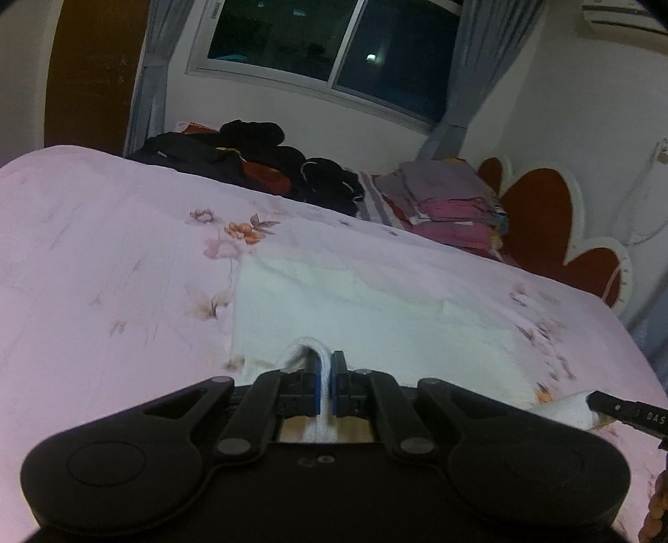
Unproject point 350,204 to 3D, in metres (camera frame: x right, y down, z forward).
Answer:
(0.104, -0.322, 1.254)

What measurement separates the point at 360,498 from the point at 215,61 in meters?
2.01

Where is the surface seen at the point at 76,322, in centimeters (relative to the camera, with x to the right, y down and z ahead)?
(-21.8, 3.5, 20.6)

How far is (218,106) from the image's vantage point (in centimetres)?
155.0

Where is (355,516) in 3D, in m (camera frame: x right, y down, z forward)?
(0.005, 0.040, 0.041)

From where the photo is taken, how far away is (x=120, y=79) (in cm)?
124.7

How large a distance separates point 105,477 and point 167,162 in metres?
1.06

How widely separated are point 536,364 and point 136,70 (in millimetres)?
2148

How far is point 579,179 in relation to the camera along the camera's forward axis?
1.13 m

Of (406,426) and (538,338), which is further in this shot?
(538,338)

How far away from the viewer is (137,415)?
6.4cm

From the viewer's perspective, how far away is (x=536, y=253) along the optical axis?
1308mm

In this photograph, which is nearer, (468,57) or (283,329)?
(283,329)

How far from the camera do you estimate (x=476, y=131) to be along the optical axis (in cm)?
175.3

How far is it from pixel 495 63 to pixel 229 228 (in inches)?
81.64

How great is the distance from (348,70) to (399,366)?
185.3 centimetres

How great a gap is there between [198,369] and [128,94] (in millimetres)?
1926

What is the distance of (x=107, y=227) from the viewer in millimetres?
309

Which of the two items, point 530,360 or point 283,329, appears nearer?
point 283,329

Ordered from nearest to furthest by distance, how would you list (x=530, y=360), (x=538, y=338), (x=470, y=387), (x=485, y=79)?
(x=470, y=387) → (x=530, y=360) → (x=538, y=338) → (x=485, y=79)

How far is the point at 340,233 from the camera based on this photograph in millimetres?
478

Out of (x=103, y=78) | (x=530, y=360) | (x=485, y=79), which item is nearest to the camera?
(x=530, y=360)

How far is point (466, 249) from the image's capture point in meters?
1.34
